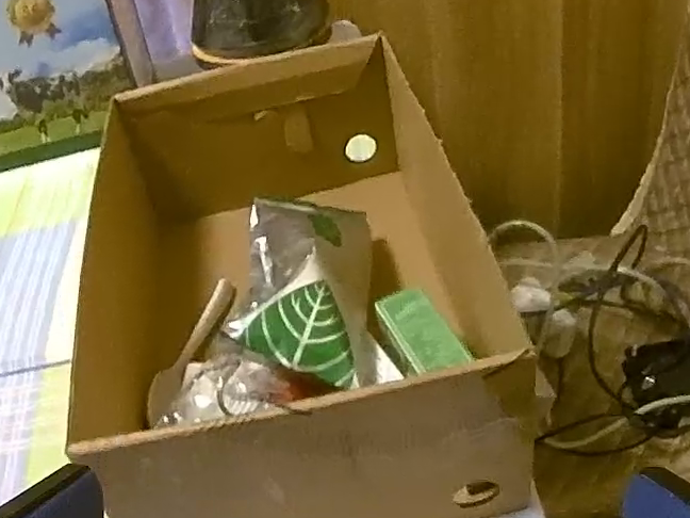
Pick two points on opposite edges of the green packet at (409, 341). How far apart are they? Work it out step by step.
Real size: about 4.0 cm
Endpoints: (389, 357), (444, 317)
Apparent size = sqrt((444 - 389)^2 + (357 - 317)^2) = 68 px
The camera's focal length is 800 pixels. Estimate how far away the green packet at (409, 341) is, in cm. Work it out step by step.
Distance = focal length * real size / apparent size = 800 * 4.0 / 68 = 47.1 cm
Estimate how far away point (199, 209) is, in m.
0.66
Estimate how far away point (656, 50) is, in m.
1.02
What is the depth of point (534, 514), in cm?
42.9
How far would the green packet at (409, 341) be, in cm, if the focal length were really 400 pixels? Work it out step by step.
Distance = focal length * real size / apparent size = 400 * 4.0 / 68 = 23.5 cm
